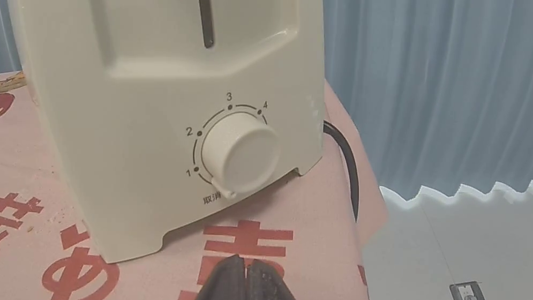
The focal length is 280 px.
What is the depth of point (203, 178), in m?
0.108
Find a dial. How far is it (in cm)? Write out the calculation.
Position in the image: (240, 155)
Edge pixels: (207, 171), (277, 136)
Span in the image = sqrt((277 - 207)^2 + (171 - 136)^2) = 78 px
Physical span: about 2.9 cm
Distance = focal length * physical span / span in the image = 280 * 2.9 / 78 = 10.4 cm
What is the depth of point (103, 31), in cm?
7.5
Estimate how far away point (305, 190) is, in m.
0.144
